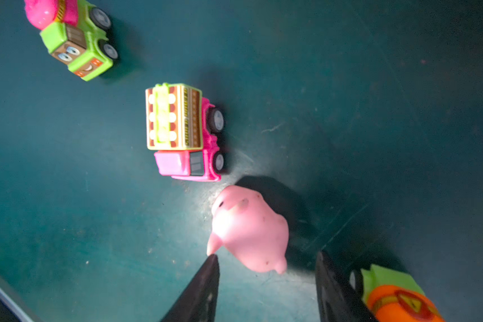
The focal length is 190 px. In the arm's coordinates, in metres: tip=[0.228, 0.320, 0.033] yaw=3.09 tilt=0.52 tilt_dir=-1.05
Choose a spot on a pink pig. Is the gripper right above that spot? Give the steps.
Pink pig: pixel (250, 229)
Spot straight below the gripper: (260, 262)
Gap right in the picture ≈ -0.003 m
Gap up in the picture ≈ 0.018 m
Picture right, in the arm's axes = (cos(yaw), sin(yaw)) = (cos(3.09), sin(3.09)) = (-0.999, 0.052)
Picture up, in the arm's axes = (-sin(yaw), cos(yaw)) = (-0.052, -0.999)
Move = gap right × picture right + gap up × picture up = -0.003 × (-0.999, 0.052) + 0.018 × (-0.052, -0.999) = (0.002, -0.018) m
Goal = tip + move = (0.228, 0.320) + (0.002, -0.018) = (0.230, 0.302) m
Length of the move = √(0.002² + (-0.018)²) = 0.018 m
Lined up (within 0.02 m)? 0.018 < 0.02, so yes
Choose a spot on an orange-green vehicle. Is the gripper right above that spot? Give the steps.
Orange-green vehicle: pixel (72, 22)
Spot straight below the gripper: (260, 262)
Gap right in the picture ≈ -0.122 m
Gap up in the picture ≈ 0.126 m
Picture right, in the arm's axes = (cos(yaw), sin(yaw)) = (cos(3.09), sin(3.09)) = (-0.999, 0.052)
Picture up, in the arm's axes = (-sin(yaw), cos(yaw)) = (-0.052, -0.999)
Move = gap right × picture right + gap up × picture up = -0.122 × (-0.999, 0.052) + 0.126 × (-0.052, -0.999) = (0.115, -0.132) m
Goal = tip + move = (0.228, 0.320) + (0.115, -0.132) = (0.343, 0.188) m
Length of the move = √(0.115² + (-0.132)²) = 0.175 m
Lined up (within 0.02 m)? 0.175 ≥ 0.02, so no
